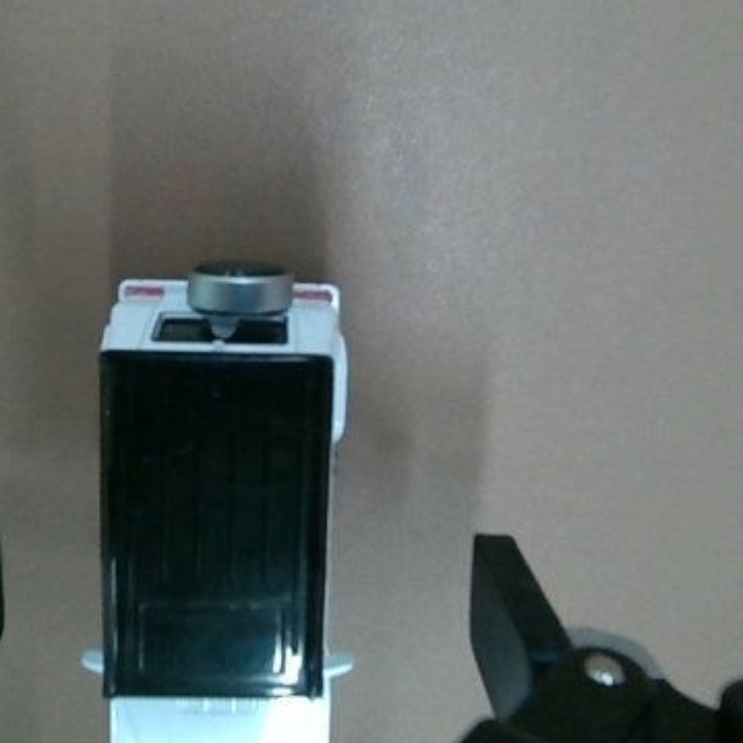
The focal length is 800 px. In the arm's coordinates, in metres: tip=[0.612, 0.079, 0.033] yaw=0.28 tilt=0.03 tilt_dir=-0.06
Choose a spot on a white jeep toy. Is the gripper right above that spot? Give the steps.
White jeep toy: pixel (218, 491)
Spot straight below the gripper: (244, 553)
Gap right in the image ~ -0.003 m
Gap up in the image ~ 0.024 m
Image right, in the arm's axes = (cos(yaw), sin(yaw)) = (cos(0.28), sin(0.28)) = (0.961, 0.276)
Image up, in the arm's axes = (-sin(yaw), cos(yaw)) = (-0.276, 0.961)
Move = gap right * image right + gap up * image up = -0.003 * (0.961, 0.276) + 0.024 * (-0.276, 0.961) = (-0.010, 0.022) m
Goal = tip + move = (0.612, 0.079) + (-0.010, 0.022) = (0.602, 0.101) m
Distance to move = sqrt((-0.010)**2 + 0.022**2) = 0.024 m
Lined up (within 0.02 m)? 0.024 >= 0.02, so no
